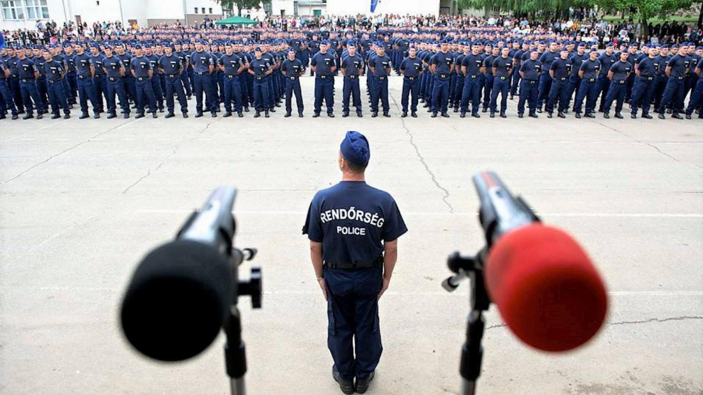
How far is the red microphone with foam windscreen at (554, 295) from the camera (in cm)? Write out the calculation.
Endpoints: (546, 225), (547, 352)
Physical size ≈ 24.6 cm
Size in the image = √((547 - 546)² + (352 - 225)²) = 127 px
Focal length ≈ 500 px
Distance from the camera = focal length · physical size / size in the image = 500 · 24.6 / 127 = 96.9 cm
